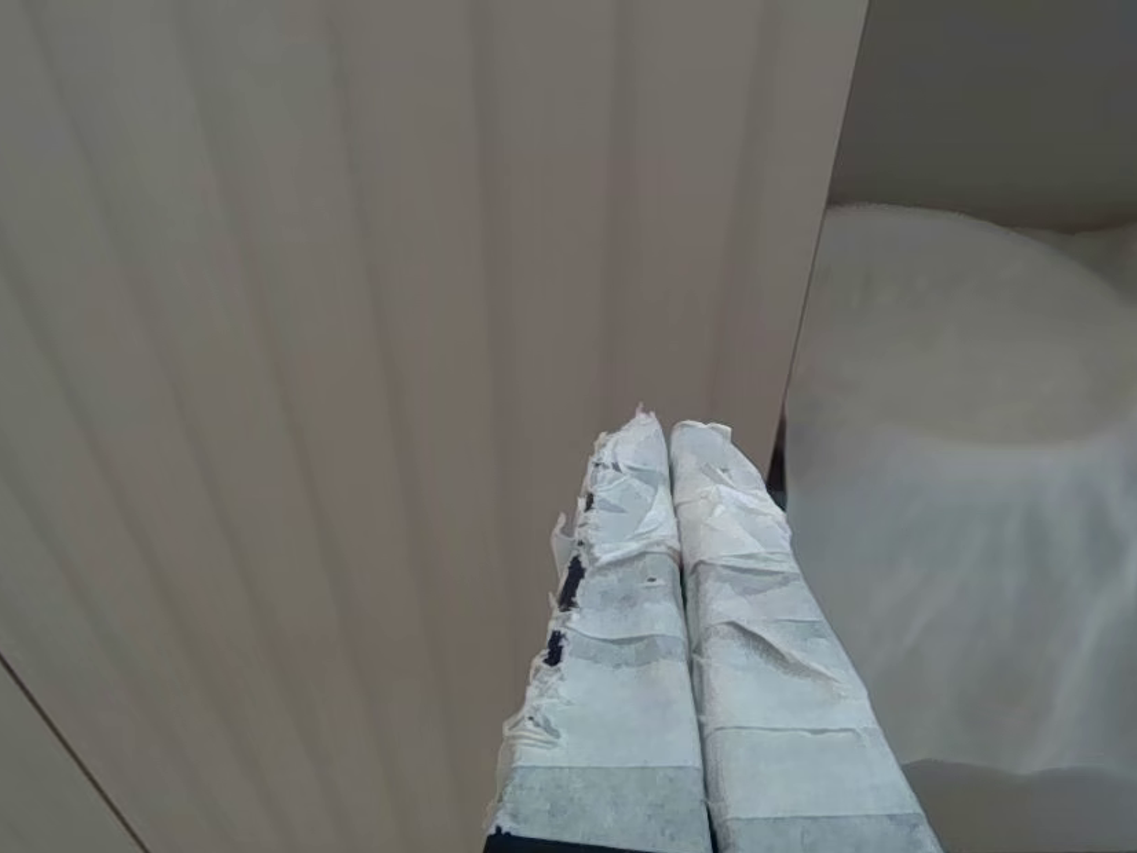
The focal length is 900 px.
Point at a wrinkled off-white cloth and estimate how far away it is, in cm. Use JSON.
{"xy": [1132, 548], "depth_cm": 47.0}
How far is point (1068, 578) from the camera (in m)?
0.483
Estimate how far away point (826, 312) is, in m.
0.530
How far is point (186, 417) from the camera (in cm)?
37.2
